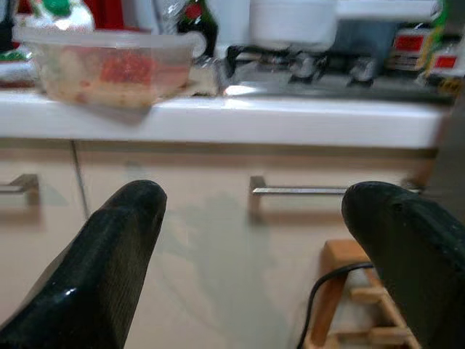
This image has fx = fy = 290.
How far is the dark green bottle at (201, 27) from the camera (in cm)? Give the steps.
Physical size ≈ 9.0 cm
Edge pixels: (178, 23), (217, 30)
Size in pixels = √((217 - 178)² + (30 - 23)²) = 40 px
Depth = focal length × physical size / size in pixels = 290 × 9.0 / 40 = 65.2 cm
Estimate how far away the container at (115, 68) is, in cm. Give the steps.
Physical size ≈ 14.4 cm
Edge pixels: (36, 65), (189, 72)
Size in pixels = √((189 - 36)² + (72 - 65)²) = 153 px
Depth = focal length × physical size / size in pixels = 290 × 14.4 / 153 = 27.3 cm
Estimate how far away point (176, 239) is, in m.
0.365
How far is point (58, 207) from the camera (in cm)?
33.6
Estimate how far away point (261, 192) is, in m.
0.323
